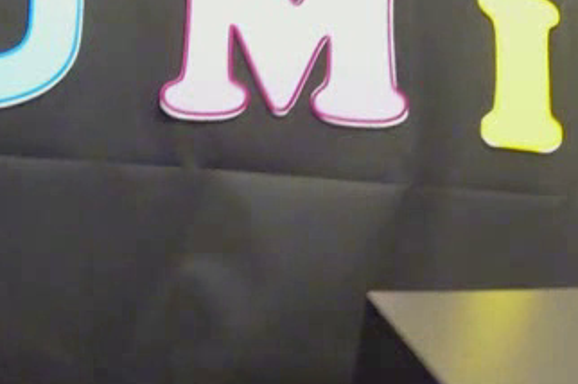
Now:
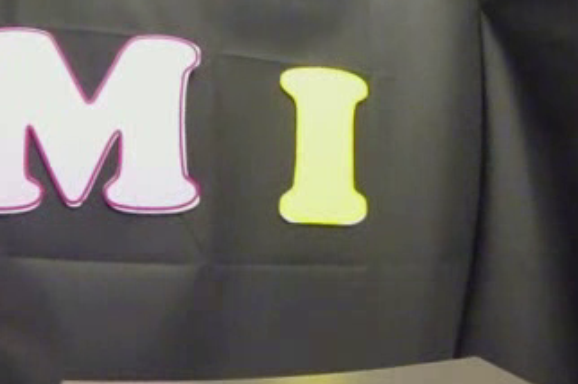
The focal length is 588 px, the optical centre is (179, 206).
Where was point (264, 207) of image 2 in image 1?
[466, 128]
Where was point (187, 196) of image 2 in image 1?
[396, 109]
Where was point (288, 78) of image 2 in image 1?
out of view
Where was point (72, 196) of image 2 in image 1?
[279, 103]
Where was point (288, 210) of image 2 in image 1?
[489, 133]
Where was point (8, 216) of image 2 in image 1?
[207, 123]
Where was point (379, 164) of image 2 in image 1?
[571, 92]
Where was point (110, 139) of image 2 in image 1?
[318, 43]
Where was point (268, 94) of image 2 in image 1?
[466, 12]
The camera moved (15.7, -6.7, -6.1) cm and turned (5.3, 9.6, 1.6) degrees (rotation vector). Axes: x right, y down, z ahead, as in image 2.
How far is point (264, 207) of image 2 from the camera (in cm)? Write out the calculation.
Match in image 1: (466, 128)
Lens distortion: too large to triangulate
Depth ≈ 94.1 cm
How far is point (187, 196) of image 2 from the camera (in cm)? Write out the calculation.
Match in image 1: (396, 109)
Lens distortion: too large to triangulate
Depth ≈ 90.5 cm
